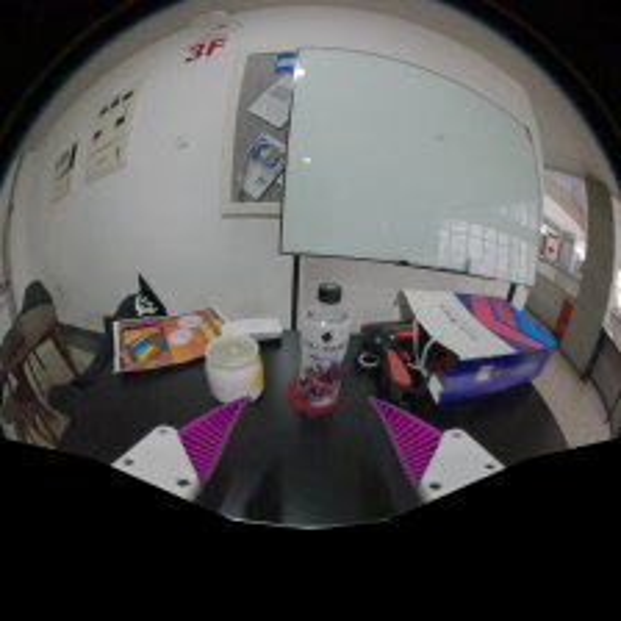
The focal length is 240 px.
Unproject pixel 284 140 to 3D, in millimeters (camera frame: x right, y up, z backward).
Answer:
(-128, 812, -948)

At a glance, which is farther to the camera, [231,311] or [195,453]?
[231,311]

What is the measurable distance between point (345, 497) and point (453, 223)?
86.9 cm

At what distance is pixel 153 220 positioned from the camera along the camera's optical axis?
3.600 feet

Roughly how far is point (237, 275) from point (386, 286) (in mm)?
823

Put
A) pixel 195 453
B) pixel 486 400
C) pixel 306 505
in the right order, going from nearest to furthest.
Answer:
pixel 195 453, pixel 306 505, pixel 486 400

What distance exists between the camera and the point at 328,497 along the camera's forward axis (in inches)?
8.85

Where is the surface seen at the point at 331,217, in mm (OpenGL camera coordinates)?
(65, 292, -731)

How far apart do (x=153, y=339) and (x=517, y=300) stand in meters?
2.123

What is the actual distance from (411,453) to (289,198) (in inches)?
29.84

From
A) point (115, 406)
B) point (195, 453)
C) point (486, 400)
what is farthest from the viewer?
point (486, 400)

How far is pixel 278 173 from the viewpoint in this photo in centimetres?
102.4

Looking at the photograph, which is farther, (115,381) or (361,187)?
(361,187)

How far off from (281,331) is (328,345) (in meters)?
0.227

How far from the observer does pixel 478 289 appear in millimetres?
1294

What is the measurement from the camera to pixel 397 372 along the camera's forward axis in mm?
377

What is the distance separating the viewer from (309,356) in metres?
0.324

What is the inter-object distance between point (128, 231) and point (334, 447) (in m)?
1.557

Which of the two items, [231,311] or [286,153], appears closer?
[286,153]

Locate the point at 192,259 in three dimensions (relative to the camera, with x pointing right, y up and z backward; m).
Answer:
(-0.652, 0.279, -1.208)

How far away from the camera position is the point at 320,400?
1.163 ft

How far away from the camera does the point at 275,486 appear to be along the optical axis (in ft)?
0.771

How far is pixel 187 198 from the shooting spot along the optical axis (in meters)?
1.065
